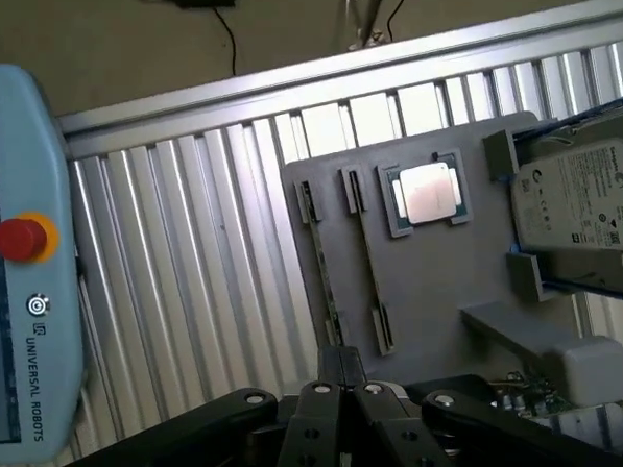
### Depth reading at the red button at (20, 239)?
10.6 inches

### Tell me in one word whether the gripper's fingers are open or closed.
Closed

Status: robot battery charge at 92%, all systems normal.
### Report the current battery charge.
The battery charge is at 92%.

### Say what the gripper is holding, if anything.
Nothing

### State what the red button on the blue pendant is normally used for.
It is normally used to stop the robot in an emergency.

